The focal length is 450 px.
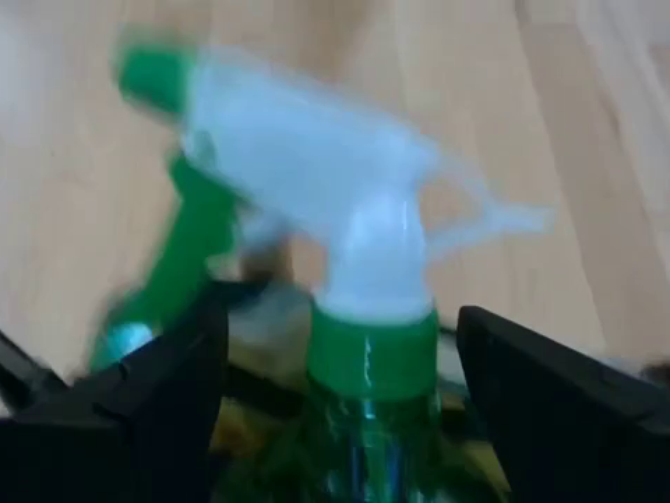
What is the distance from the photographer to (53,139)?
29.2 cm

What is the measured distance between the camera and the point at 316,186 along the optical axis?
0.334ft

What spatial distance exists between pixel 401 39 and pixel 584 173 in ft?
0.523

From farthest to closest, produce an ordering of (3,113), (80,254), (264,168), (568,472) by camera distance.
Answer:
(3,113)
(80,254)
(264,168)
(568,472)

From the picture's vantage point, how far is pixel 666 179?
0.305 m

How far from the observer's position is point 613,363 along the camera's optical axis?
25.7 centimetres

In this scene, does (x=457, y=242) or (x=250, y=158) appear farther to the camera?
(x=457, y=242)

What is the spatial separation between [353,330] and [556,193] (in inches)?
9.71

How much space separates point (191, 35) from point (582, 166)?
29.0 centimetres

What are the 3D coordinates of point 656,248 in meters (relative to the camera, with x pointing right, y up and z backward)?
(0.194, 0.002, -0.285)

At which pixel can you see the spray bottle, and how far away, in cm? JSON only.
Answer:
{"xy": [371, 418], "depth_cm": 9.6}

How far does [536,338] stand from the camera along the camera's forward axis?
3.53 inches

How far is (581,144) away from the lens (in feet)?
1.023

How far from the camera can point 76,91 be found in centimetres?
30.8

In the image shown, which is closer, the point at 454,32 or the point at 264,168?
the point at 264,168

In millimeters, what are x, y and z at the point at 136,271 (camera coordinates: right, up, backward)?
(-117, -12, -260)

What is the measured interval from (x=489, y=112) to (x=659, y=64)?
0.138 meters

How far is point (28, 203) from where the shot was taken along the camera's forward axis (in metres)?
0.273
